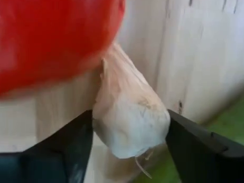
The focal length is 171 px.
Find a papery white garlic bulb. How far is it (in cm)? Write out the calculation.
Location: (130, 115)
Endpoints: (98, 136), (154, 92)
Span in pixels = √((154 - 98)² + (136 - 92)²) = 71 px
Real span ≈ 3.8 cm
Distance from the camera = focal length · real span / span in pixels = 171 · 3.8 / 71 = 9.2 cm
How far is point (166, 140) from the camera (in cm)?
9.7
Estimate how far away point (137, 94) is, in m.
0.09
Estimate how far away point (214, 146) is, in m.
0.06
